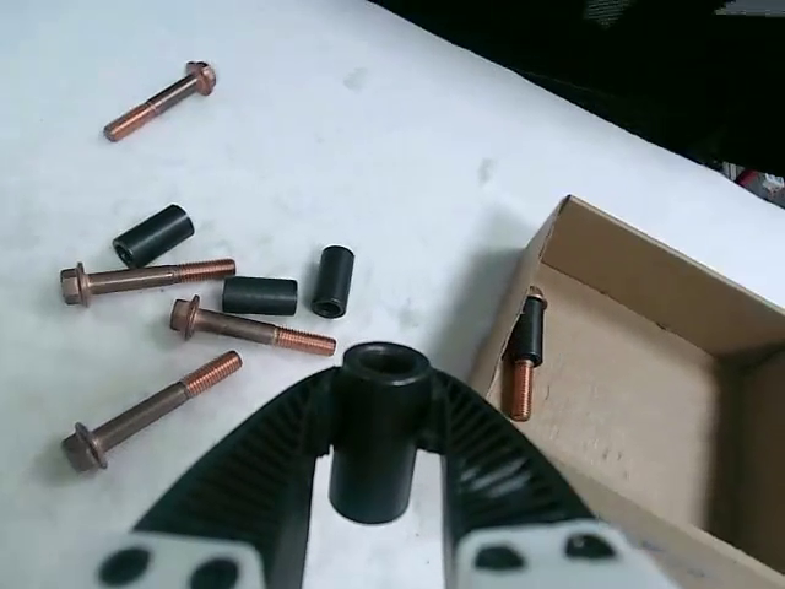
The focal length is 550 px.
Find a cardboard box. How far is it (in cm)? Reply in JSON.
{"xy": [664, 288], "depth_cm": 30.8}
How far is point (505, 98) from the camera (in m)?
0.409
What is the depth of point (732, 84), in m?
0.536
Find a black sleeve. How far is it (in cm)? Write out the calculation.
Position in the image: (371, 430)
Opposite edges: (374, 525), (389, 344)
Apparent size = √((389 − 374)² + (525 − 344)²) = 182 px
Physical size ≈ 4.4 cm
Distance from the camera = focal length × physical size ÷ apparent size = 550 × 4.4 ÷ 182 = 13.3 cm
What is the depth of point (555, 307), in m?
0.314
